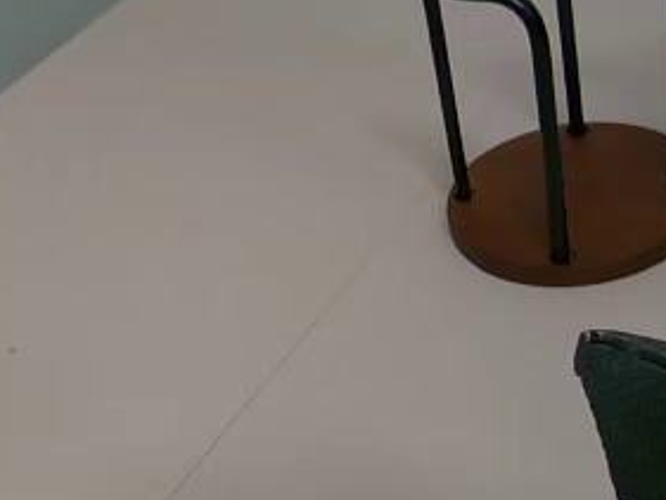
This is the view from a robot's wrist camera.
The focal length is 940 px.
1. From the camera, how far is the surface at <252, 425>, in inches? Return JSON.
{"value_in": 13.7}
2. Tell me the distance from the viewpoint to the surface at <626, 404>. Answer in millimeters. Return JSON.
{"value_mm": 100}
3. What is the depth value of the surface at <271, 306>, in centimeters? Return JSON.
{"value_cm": 39.9}
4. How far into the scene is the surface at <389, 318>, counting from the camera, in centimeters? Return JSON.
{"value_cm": 37.7}
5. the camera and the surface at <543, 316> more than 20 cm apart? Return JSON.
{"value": true}
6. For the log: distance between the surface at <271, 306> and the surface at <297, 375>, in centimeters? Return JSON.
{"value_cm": 4.6}
